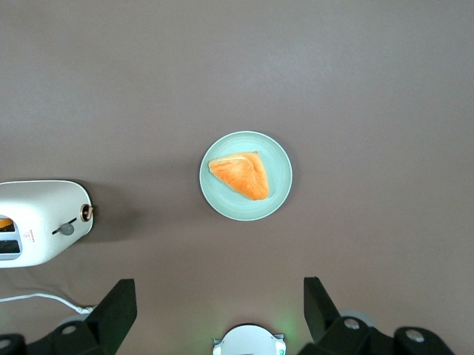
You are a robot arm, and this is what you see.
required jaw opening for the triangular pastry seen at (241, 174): 9.1 cm.
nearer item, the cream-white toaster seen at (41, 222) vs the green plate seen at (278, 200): The cream-white toaster.
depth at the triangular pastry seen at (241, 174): 59.3 cm.
